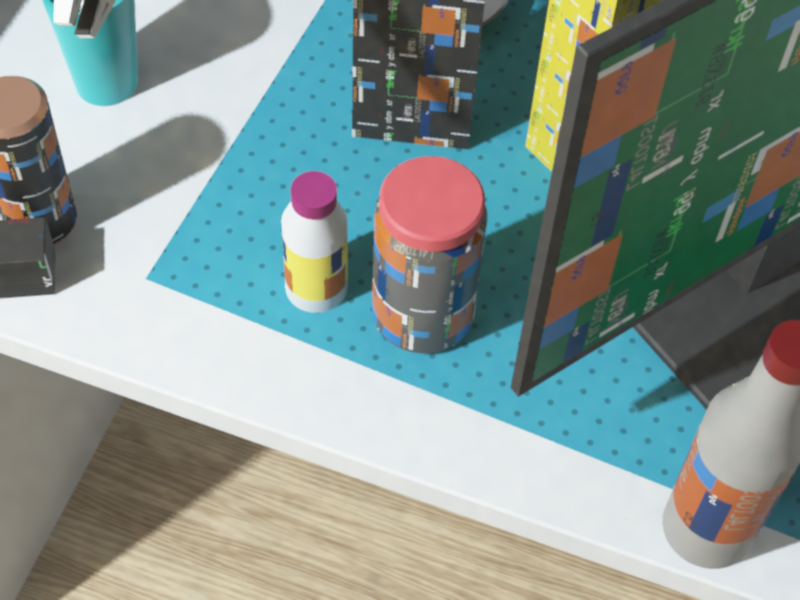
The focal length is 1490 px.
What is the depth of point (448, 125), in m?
1.114
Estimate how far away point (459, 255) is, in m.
0.939
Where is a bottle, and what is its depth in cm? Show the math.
Location: (315, 244)
Edges: (283, 242), (347, 242)
Apparent size = 347 - 283 = 64 px
Real size ≈ 4.3 cm
Depth = focal length * real size / apparent size = 1490 * 4.3 / 64 = 100.1 cm
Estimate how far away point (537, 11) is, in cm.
121.6
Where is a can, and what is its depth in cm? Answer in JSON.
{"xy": [32, 159], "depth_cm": 99.2}
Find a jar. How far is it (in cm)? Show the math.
Location: (427, 253)
Edges: (374, 247), (481, 262)
Apparent size = sqrt((481 - 374)^2 + (262 - 247)^2) = 108 px
Real size ≈ 7.0 cm
Depth = focal length * real size / apparent size = 1490 * 7.0 / 108 = 96.6 cm
